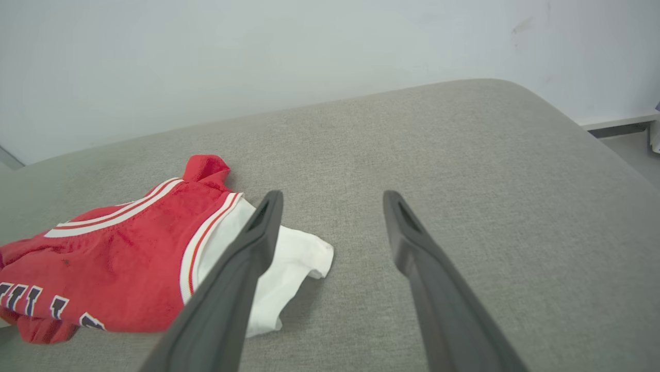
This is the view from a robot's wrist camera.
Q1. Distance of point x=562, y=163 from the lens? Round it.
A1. 26 centimetres.

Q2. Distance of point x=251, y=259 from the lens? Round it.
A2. 7 centimetres.

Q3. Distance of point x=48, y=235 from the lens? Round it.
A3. 23 centimetres.

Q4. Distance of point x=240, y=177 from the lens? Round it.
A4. 32 centimetres.

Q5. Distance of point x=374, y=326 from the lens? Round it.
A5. 19 centimetres.

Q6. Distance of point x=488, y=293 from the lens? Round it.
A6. 19 centimetres.

